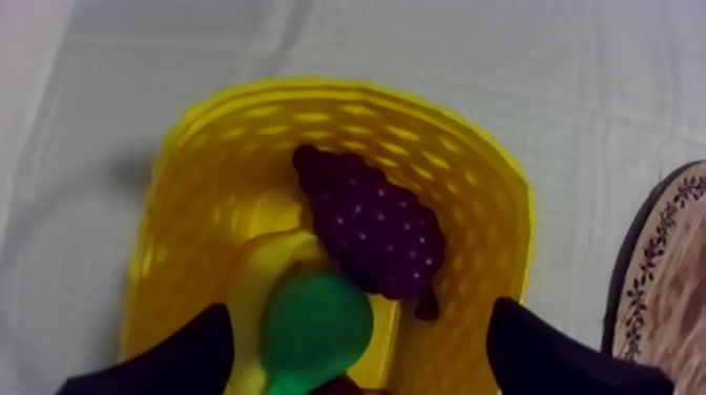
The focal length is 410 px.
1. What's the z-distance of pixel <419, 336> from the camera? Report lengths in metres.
Approximately 0.270 metres.
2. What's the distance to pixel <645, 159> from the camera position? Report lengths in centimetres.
Pixel <645, 159> sits about 30.9 centimetres away.
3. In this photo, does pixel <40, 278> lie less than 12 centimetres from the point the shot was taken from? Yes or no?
no
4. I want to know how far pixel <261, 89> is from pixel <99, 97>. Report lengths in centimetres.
The distance is about 22.5 centimetres.
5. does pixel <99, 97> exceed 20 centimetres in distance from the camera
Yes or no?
yes
